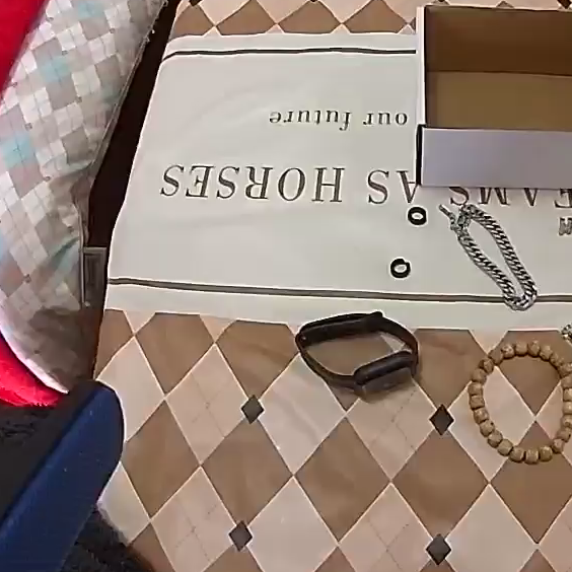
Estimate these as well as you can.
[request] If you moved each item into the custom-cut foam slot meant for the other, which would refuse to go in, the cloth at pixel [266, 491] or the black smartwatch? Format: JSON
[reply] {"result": "the cloth"}
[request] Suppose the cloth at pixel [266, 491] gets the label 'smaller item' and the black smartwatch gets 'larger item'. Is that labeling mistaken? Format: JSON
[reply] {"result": "yes"}
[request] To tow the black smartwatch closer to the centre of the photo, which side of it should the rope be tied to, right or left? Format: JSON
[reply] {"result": "left"}
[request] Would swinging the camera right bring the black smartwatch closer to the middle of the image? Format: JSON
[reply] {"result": "yes"}
